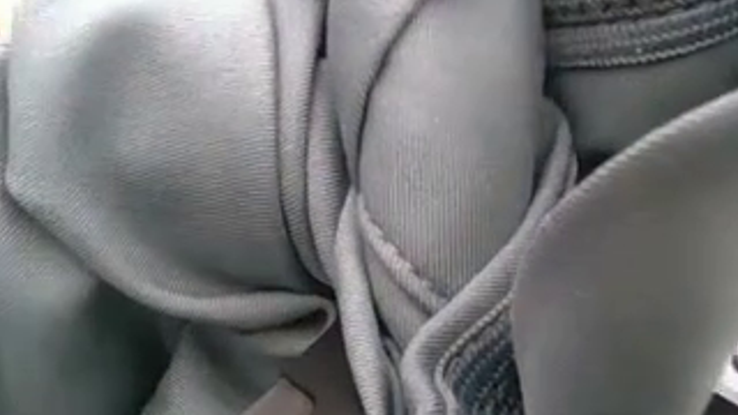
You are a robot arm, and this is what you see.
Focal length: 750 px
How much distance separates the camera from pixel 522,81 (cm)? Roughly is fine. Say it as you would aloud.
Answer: nine centimetres
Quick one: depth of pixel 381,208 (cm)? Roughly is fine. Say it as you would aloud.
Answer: ten centimetres
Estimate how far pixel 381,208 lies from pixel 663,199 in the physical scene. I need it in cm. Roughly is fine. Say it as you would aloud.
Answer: four centimetres
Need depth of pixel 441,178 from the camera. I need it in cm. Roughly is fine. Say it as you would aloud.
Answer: nine centimetres
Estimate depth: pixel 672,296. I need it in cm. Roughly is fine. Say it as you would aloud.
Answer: six centimetres
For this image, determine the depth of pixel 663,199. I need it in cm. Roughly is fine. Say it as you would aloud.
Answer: six centimetres
